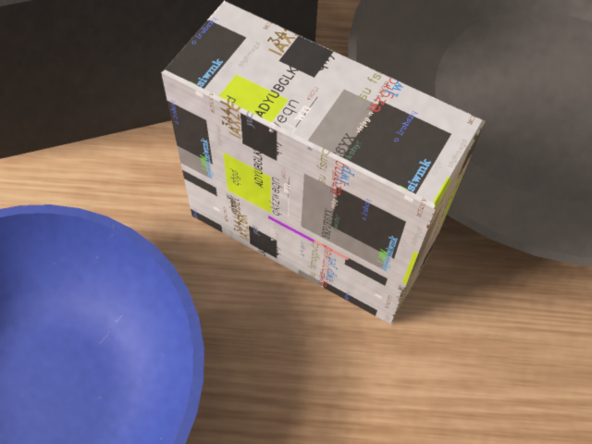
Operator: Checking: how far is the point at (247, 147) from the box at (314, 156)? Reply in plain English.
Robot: Estimated: 2.3 cm.
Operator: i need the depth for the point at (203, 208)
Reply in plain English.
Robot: Its depth is about 24.3 cm.
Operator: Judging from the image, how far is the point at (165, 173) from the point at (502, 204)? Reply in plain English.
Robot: I'd say 11.9 cm.
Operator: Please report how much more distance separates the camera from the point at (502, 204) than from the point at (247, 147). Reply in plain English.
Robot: 5.3 cm.
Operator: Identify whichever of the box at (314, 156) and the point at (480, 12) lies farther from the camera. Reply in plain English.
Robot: It would be the point at (480, 12).
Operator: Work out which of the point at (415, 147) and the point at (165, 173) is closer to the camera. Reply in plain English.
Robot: Pretty sure it's the point at (415, 147).
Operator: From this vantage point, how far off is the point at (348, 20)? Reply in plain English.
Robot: Depth: 30.1 cm.
